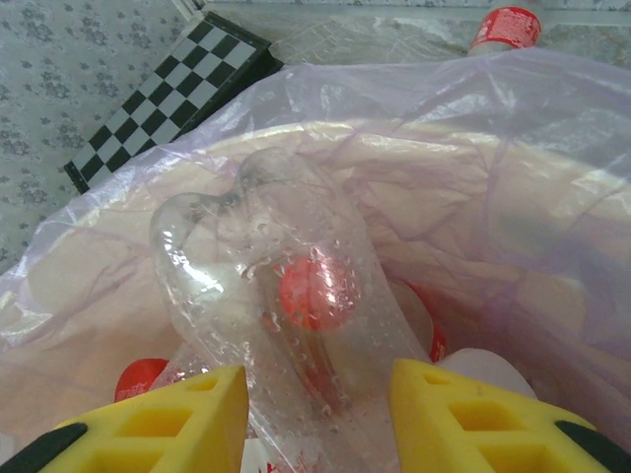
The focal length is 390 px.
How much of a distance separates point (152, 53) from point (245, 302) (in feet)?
2.62

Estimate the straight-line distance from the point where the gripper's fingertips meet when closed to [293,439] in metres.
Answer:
0.04

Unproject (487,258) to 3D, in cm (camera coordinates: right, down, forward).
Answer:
(5.9, 0.8, 13.4)

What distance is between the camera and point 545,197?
0.304 feet

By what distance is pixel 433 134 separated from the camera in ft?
0.31

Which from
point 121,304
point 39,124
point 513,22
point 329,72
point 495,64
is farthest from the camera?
point 39,124

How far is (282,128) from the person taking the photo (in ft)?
0.37

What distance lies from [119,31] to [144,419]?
81.1 cm

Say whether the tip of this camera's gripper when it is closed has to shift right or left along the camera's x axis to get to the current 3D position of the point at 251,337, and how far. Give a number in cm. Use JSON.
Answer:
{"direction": "left", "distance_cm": 2.1}

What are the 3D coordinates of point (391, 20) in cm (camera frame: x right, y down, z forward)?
(10.5, -30.2, 53.2)

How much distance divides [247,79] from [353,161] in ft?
1.64

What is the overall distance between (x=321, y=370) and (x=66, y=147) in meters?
0.74

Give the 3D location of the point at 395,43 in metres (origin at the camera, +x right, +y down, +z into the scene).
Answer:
(0.106, -0.259, 0.513)

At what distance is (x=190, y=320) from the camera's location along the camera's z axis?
0.395 ft

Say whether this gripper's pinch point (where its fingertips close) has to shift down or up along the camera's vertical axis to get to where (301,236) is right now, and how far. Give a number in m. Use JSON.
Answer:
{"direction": "up", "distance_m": 0.035}

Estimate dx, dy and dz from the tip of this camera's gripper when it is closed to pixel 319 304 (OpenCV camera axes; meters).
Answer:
(0.000, -0.014, 0.029)

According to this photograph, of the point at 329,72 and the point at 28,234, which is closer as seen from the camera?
the point at 329,72

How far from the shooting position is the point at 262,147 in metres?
0.12

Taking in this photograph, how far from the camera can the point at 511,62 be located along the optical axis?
0.284ft

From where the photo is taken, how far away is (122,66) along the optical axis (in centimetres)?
71.6

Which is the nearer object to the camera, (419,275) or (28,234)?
(419,275)

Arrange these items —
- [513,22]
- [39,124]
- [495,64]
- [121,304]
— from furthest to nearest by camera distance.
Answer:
[39,124]
[513,22]
[121,304]
[495,64]

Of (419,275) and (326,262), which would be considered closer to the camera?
(326,262)

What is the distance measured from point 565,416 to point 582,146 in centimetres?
5.2

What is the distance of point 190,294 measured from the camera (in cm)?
12.0

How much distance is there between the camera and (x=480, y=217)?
116 mm

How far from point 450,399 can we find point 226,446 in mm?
44
